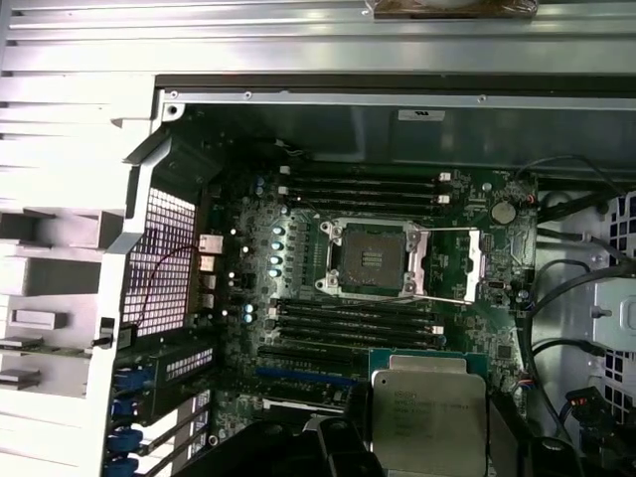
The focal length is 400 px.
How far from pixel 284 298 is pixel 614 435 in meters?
0.255

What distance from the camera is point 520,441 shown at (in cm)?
10.7

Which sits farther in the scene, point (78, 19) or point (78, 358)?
point (78, 19)

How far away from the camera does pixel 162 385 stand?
0.910ft

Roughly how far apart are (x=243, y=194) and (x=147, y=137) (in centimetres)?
13.5

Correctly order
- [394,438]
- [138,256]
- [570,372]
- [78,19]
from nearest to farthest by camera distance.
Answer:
[394,438], [138,256], [570,372], [78,19]

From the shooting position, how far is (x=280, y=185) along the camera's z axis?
0.359 metres

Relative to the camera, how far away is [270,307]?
348 millimetres

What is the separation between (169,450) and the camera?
31.1cm

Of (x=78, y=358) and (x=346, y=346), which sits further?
(x=78, y=358)

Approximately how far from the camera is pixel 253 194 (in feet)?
1.221

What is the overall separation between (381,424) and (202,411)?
0.833ft

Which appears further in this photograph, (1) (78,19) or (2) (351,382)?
(1) (78,19)

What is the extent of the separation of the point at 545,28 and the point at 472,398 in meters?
0.377

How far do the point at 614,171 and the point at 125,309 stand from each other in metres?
0.379

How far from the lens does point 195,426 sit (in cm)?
34.5

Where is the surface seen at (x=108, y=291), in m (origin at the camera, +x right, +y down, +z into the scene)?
(-0.125, 0.027, 0.236)

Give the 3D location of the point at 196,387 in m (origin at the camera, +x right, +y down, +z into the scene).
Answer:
(-0.094, 0.111, 0.308)

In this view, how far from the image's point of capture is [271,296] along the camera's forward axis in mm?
363

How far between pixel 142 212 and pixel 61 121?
284 mm

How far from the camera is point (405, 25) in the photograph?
0.386 meters

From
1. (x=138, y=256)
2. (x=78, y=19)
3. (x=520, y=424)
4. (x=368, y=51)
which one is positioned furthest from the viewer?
(x=78, y=19)

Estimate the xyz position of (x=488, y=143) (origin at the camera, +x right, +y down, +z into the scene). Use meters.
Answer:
(0.122, -0.073, 0.278)
